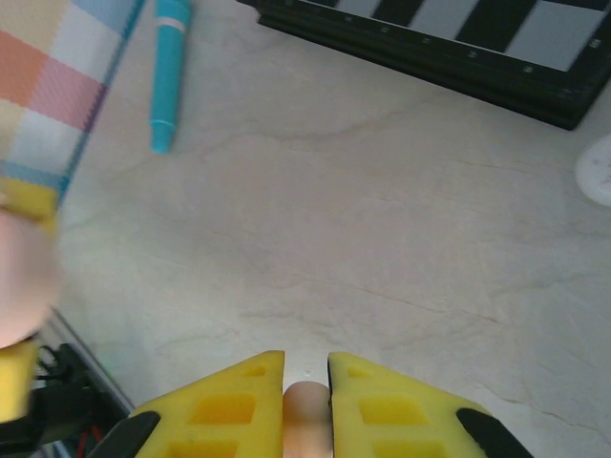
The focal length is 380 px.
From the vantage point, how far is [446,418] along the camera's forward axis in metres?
0.061

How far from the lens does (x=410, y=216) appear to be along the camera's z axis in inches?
12.30

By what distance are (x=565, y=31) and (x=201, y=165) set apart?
1.195 ft

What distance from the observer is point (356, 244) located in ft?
1.091

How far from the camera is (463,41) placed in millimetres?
273

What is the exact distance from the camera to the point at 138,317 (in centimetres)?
46.4

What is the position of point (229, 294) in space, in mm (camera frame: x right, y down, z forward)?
(-75, 68, 396)

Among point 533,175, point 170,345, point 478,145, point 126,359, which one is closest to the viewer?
point 533,175

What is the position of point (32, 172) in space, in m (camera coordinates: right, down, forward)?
(-0.440, -0.095, 0.610)

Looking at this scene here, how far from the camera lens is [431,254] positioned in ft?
0.977

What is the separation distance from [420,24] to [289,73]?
0.515 ft

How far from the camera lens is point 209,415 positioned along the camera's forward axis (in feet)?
0.235

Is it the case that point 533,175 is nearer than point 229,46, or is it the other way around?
point 533,175

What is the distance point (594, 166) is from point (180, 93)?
1.508ft

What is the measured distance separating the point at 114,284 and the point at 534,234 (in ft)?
1.591

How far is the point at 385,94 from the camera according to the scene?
0.344 m

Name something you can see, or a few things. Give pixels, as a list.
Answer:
- loose earbud (305,420)

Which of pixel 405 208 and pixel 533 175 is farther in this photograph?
pixel 405 208
